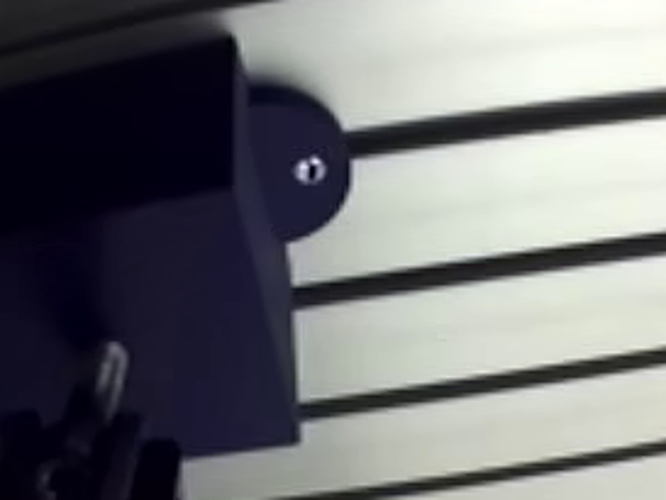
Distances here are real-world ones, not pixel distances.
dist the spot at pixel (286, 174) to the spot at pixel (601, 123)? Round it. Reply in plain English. Roughly 9cm.
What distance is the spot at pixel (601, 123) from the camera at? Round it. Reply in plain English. It's 25cm away.
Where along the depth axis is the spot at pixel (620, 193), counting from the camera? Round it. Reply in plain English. Looks like 27cm.
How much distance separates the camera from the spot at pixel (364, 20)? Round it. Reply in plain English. Approximately 23cm.
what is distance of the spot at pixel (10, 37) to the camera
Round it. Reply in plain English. I'd estimate 23cm.
